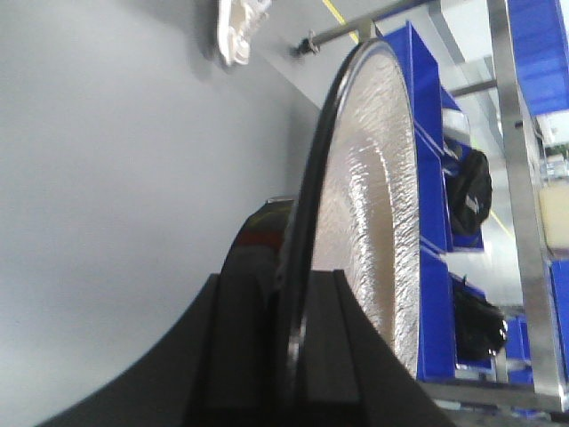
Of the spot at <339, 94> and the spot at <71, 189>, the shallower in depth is the spot at <339, 94>.
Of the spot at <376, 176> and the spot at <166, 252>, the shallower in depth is the spot at <376, 176>.
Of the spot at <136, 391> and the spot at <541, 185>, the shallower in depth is the spot at <136, 391>.
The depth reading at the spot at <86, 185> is 97.5 cm.
